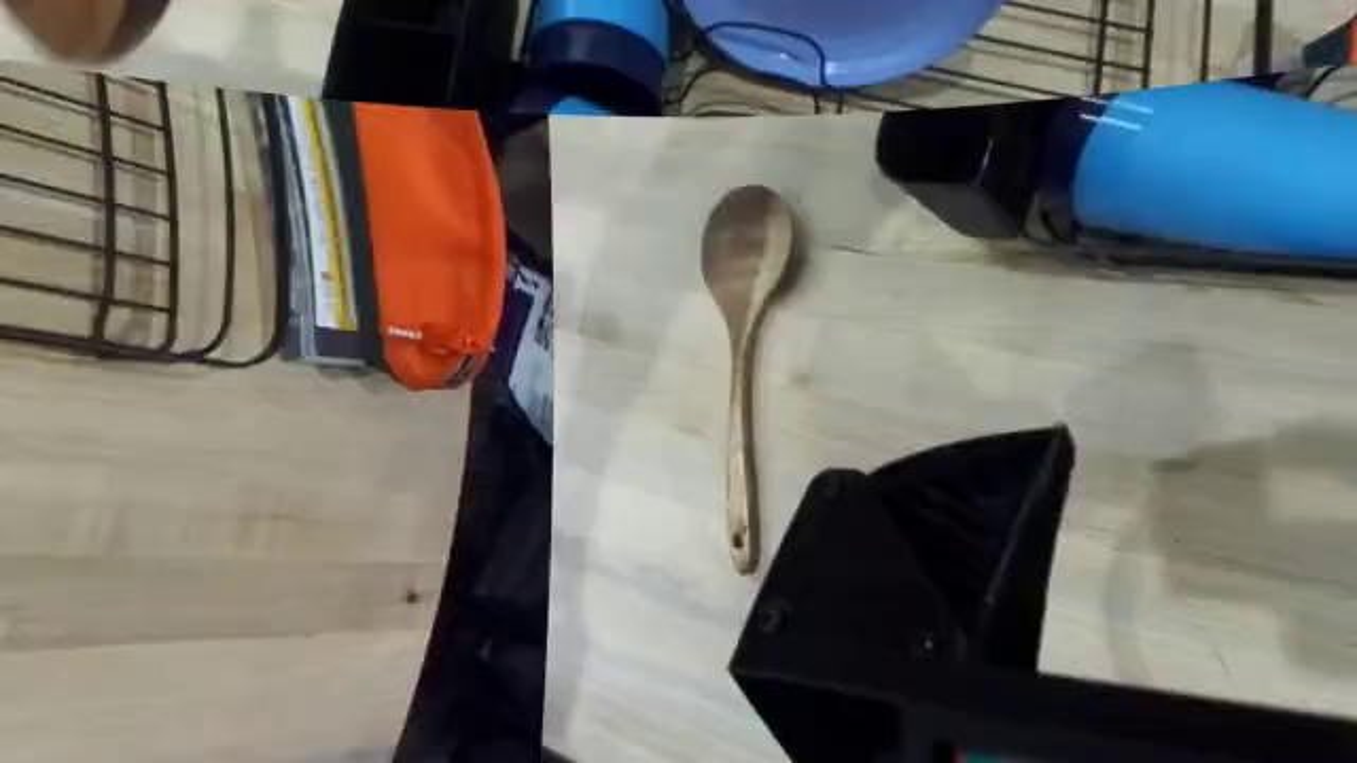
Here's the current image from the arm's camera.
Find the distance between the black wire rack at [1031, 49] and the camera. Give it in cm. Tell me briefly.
Around 49.6 centimetres.
